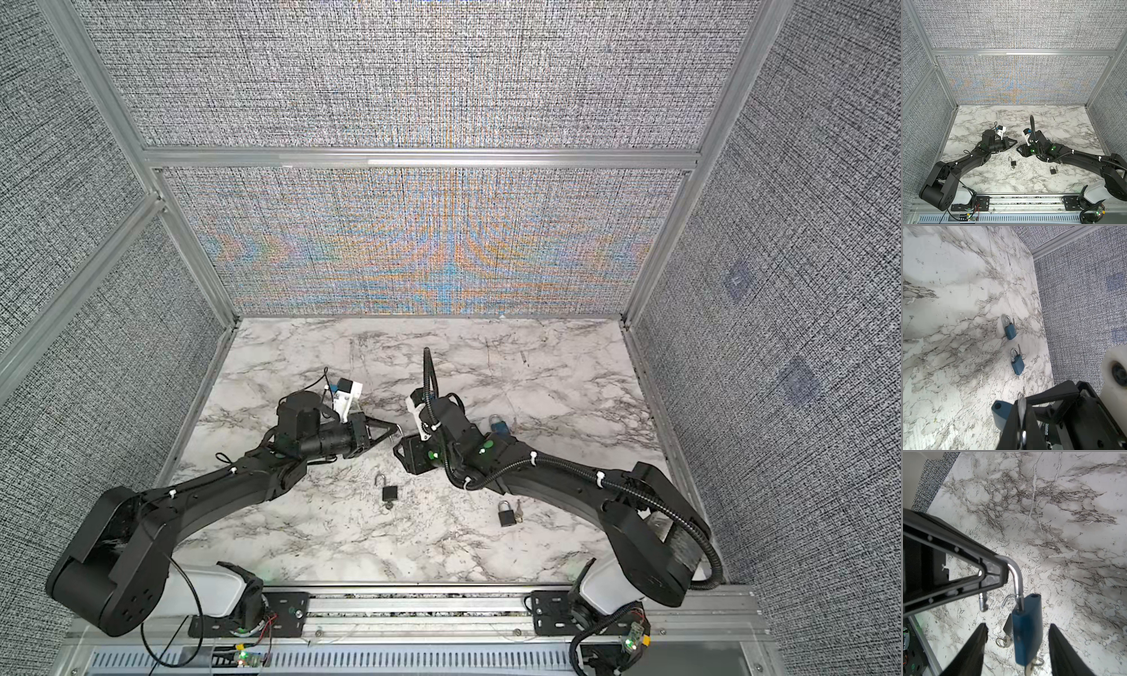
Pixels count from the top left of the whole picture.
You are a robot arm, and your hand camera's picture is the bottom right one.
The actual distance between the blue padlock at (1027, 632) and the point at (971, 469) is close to 47.6 centimeters.
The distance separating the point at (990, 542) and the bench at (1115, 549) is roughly 23.5 centimeters.
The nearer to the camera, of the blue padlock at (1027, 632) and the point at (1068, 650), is the point at (1068, 650).
